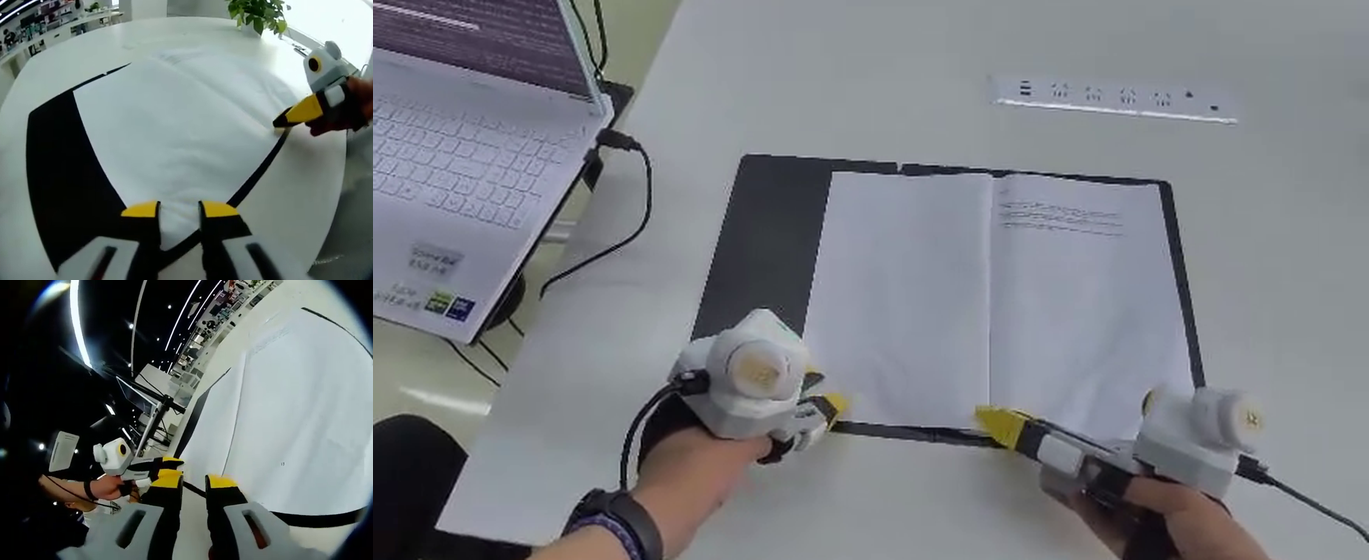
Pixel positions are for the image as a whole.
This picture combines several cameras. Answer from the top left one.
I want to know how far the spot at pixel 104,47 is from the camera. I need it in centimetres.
Somewhere near 38.0cm.
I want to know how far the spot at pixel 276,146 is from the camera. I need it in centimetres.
Somewhere near 18.1cm.
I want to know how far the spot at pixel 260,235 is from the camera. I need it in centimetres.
Somewhere near 11.4cm.
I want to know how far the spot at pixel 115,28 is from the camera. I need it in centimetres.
Somewhere near 58.4cm.
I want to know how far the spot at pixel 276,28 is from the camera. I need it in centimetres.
Somewhere near 62.6cm.
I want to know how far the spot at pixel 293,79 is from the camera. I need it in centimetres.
Somewhere near 33.5cm.
